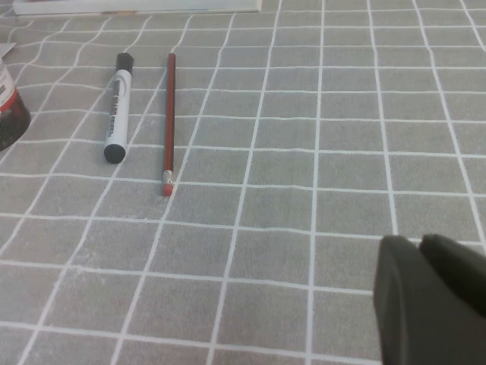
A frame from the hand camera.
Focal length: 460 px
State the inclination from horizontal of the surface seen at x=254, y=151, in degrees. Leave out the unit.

0

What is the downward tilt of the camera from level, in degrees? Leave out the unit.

43

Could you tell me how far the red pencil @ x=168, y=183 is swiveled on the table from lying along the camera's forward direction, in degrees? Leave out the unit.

2

